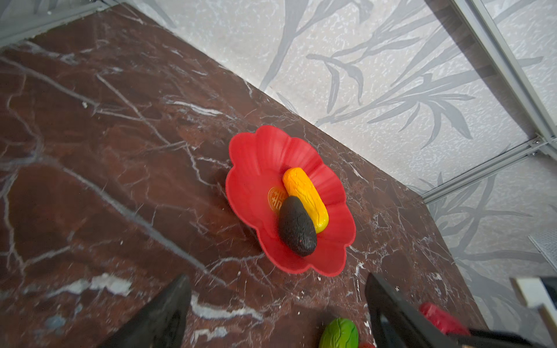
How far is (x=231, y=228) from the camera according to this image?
275 millimetres

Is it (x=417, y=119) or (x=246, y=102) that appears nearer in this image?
(x=246, y=102)

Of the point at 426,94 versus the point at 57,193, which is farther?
the point at 426,94

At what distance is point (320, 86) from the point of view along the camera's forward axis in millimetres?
557

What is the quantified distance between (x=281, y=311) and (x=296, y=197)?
15.1 cm

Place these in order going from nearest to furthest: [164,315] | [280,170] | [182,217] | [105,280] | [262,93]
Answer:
1. [164,315]
2. [105,280]
3. [182,217]
4. [280,170]
5. [262,93]

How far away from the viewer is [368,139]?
0.674 m

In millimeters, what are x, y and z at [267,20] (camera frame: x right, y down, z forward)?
(-24, -335, 457)

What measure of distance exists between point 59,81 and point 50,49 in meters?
0.058

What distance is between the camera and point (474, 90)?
0.548m

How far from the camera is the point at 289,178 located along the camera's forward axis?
35.3cm

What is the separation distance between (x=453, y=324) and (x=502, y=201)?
655 mm

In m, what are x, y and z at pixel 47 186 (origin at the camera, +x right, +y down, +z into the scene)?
(-0.227, 0.012, 0.192)

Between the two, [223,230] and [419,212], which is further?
[419,212]

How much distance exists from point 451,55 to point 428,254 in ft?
1.668

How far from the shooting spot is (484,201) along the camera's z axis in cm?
69.7

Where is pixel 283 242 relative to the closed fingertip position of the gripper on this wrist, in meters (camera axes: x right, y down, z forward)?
(0.010, 0.050, 0.211)

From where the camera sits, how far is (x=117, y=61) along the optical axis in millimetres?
318

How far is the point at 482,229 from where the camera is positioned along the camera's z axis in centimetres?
67.5

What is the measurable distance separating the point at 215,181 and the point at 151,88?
18.8 cm

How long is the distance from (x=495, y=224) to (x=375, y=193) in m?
0.451

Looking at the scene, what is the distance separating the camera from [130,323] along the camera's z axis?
0.065 metres

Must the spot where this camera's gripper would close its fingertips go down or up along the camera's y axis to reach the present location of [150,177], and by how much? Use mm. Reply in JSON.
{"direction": "up", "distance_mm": 46}

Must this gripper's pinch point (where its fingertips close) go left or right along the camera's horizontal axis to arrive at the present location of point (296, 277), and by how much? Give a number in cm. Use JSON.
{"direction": "right", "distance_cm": 2.9}

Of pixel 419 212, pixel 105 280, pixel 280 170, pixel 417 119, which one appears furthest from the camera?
pixel 419 212

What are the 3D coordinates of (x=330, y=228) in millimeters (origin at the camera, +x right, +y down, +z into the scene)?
(97, 95, 358)

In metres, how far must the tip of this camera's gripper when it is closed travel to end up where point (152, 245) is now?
0.184
